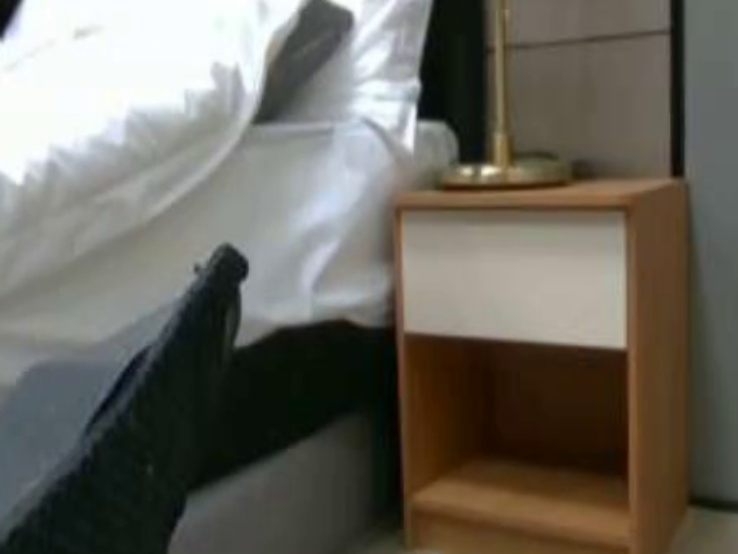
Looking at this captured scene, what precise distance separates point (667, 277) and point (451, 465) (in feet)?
1.389

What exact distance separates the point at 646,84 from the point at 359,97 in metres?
0.434

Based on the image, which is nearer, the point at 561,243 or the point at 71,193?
the point at 71,193

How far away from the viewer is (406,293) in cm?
114.5

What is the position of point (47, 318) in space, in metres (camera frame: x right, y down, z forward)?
(-0.284, 0.030, 0.788)

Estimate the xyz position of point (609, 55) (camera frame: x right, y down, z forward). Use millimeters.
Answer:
(374, -259, 1201)

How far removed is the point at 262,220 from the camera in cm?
98.7

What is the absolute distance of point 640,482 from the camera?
3.237ft

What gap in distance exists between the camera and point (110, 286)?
83.0 cm

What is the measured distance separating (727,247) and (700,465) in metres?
0.273

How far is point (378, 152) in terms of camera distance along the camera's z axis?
3.706ft

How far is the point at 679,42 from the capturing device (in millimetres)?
1145

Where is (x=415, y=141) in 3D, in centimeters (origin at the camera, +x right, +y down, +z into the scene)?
(7.4, -15.0, 119.7)

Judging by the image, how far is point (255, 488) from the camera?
102.5 centimetres

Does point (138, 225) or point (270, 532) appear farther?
point (270, 532)

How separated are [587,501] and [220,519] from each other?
508mm

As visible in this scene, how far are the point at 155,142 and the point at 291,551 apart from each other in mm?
471

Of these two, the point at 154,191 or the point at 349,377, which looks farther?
the point at 349,377

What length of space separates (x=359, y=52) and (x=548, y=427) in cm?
54.6

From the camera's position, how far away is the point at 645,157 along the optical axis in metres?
1.186

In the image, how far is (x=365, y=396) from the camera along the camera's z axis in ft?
4.035
